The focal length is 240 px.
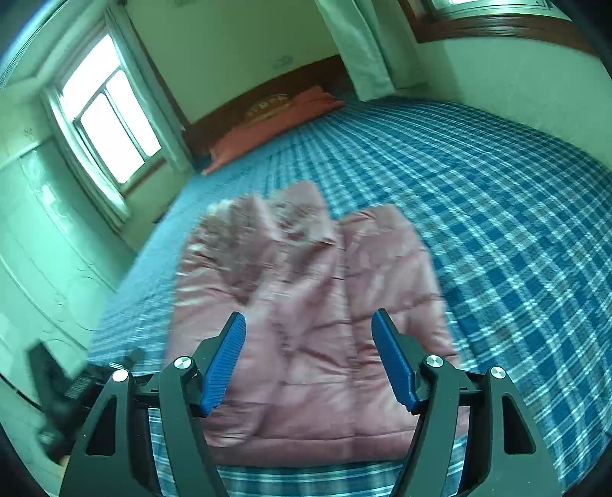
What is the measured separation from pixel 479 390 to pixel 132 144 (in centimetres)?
281.4

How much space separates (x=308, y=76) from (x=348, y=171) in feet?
4.927

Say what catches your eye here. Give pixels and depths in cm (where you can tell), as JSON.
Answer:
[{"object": "orange pillow", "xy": [268, 126], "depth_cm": 134.3}, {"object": "jacket", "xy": [306, 306]}, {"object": "plaid bed", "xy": [497, 214], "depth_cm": 27.6}]

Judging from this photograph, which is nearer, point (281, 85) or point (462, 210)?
point (462, 210)

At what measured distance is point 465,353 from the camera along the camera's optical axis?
7.42 inches

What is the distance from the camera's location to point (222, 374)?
3.08 inches

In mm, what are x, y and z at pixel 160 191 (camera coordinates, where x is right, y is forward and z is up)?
(-1504, 1957, 638)

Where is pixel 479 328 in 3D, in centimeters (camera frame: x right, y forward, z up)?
(18.3, 19.7, -7.9)

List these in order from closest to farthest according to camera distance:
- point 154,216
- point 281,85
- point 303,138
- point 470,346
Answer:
point 470,346 → point 303,138 → point 281,85 → point 154,216

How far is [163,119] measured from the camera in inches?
57.02

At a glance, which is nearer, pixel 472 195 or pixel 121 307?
pixel 472 195

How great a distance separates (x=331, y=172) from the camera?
1.956ft

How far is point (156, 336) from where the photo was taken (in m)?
0.421

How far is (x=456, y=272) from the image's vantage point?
10.08 inches

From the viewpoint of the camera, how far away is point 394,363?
7.9 centimetres

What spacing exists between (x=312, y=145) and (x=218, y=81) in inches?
57.02

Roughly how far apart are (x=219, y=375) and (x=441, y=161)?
53.7 centimetres

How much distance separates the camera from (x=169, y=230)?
924 mm
